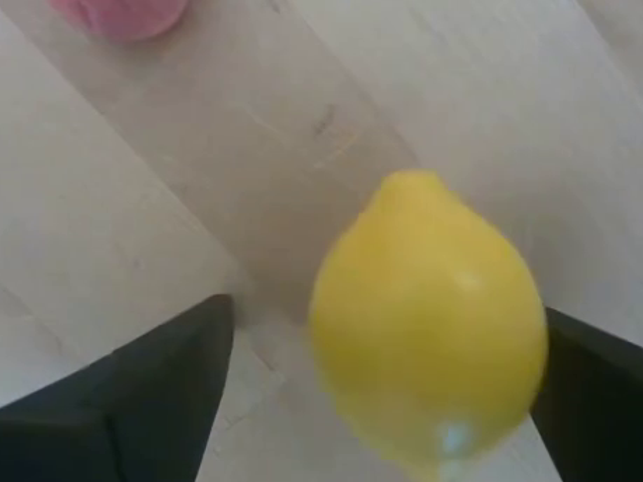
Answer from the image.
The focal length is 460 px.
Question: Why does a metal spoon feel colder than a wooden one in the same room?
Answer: Metal conducts heat away from your hand faster than wood does.

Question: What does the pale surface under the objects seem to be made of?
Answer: Wood, or something wood-like

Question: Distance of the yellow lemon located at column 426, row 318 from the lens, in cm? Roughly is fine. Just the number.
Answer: 7

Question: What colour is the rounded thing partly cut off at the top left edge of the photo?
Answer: Pink

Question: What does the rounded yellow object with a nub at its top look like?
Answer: A lemon

